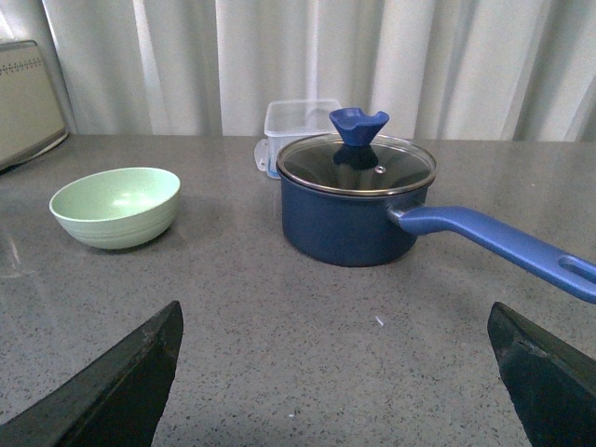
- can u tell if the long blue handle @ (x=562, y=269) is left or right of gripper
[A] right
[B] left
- [A]
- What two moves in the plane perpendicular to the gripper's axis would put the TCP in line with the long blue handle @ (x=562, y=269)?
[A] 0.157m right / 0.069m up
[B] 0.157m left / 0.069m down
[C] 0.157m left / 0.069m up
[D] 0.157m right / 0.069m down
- [D]
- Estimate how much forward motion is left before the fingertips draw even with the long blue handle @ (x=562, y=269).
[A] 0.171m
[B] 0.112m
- [B]
